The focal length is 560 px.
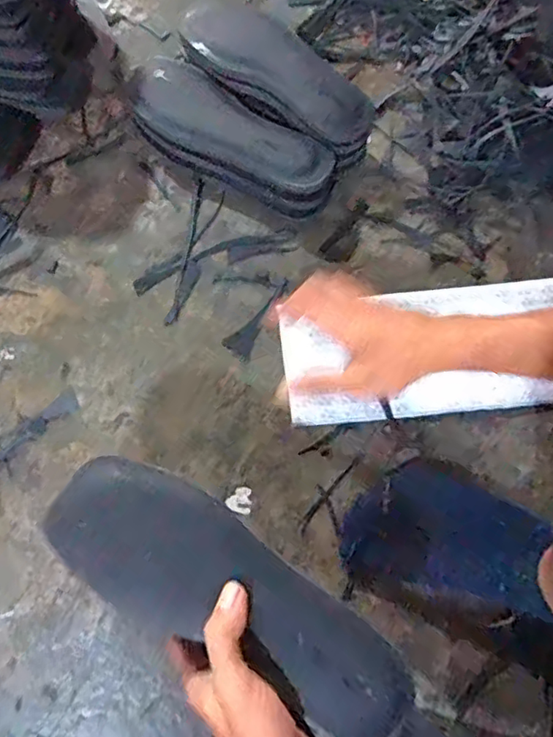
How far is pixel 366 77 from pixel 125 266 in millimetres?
380

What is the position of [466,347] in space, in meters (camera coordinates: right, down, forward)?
(0.131, -0.018, 0.408)

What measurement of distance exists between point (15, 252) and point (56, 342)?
107 millimetres

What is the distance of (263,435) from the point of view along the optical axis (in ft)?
1.781

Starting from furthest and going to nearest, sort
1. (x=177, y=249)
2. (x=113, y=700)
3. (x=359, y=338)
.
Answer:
(x=177, y=249), (x=113, y=700), (x=359, y=338)

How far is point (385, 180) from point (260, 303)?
19.7 centimetres

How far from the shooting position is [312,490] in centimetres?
54.0

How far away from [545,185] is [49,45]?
0.567 metres

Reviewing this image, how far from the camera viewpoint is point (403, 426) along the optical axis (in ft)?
1.830

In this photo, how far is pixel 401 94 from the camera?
2.105ft

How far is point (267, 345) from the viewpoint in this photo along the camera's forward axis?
555 millimetres

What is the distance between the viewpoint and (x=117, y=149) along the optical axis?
23.34 inches

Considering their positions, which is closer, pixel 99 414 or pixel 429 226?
pixel 99 414

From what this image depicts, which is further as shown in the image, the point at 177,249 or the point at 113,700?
the point at 177,249

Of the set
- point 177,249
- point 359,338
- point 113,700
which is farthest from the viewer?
point 177,249

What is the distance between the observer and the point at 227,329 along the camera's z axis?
0.558 metres

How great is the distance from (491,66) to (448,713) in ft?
2.046

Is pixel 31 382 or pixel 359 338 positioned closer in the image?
pixel 359 338

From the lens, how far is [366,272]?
58.7 cm

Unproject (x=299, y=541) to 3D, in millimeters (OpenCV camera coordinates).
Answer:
(18, 149, 526)

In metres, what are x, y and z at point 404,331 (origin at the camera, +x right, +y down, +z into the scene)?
(0.094, -0.031, 0.431)

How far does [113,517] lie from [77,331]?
0.736 feet

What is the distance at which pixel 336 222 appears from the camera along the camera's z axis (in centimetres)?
58.8
